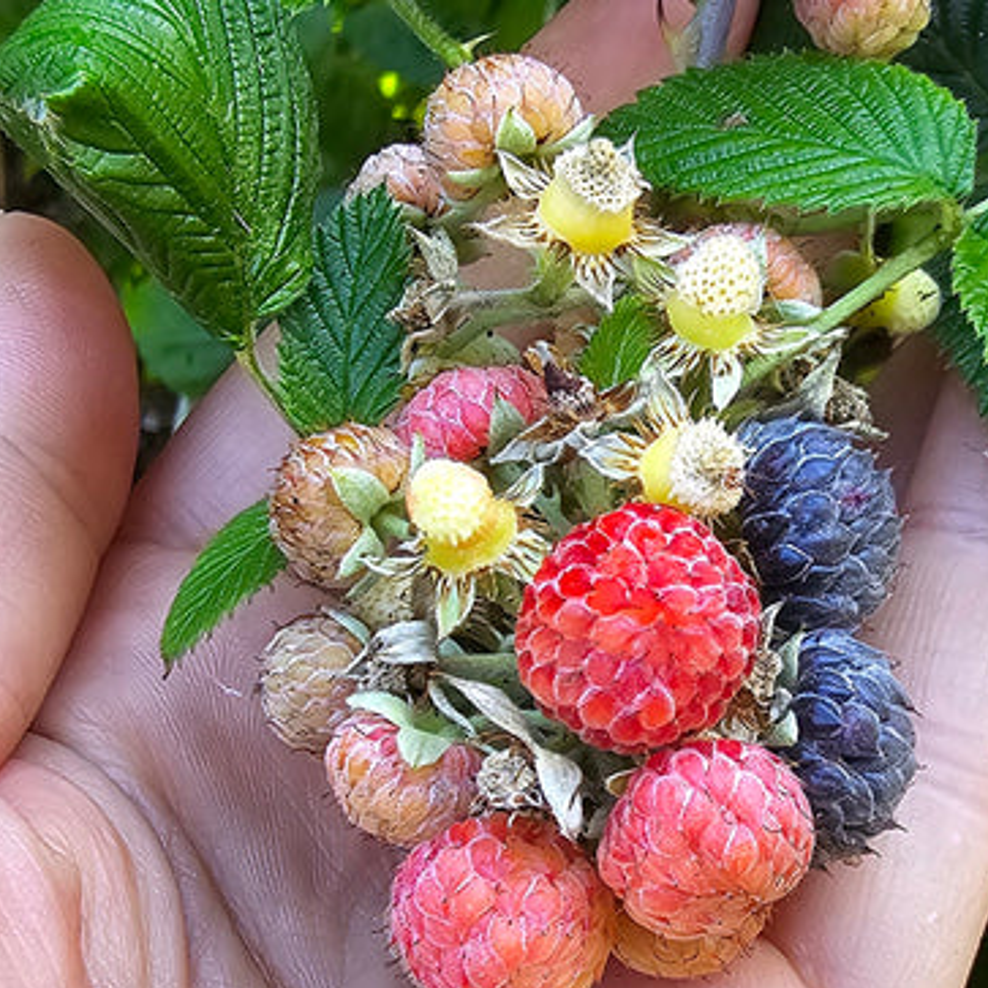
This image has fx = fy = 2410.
Query: What's the biggest dimension of the dark purple raspberry at <850, 741>?
Result: ~0.6 inches
Query: How far is the dark purple raspberry at <850, 741> located from the ripe red raspberry at <638, 630>?
Result: ~0.7 inches
Query: Tell me how wide the ripe red raspberry at <638, 630> is.
Result: ~0.6 inches
